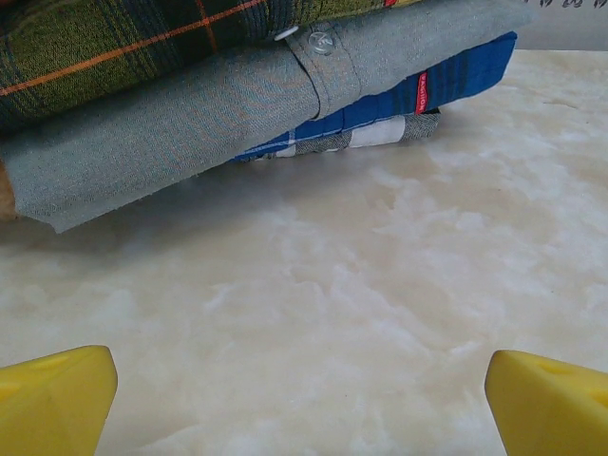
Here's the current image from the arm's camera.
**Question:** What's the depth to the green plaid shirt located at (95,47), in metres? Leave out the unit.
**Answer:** 0.133

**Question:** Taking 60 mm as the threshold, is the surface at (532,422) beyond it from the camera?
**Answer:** yes

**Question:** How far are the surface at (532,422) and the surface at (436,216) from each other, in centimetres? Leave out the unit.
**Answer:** 16.1

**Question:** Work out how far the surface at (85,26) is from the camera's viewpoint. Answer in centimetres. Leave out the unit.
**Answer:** 12.9

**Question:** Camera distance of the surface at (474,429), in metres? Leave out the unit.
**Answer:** 0.147

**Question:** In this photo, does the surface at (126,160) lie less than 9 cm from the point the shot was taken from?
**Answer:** no

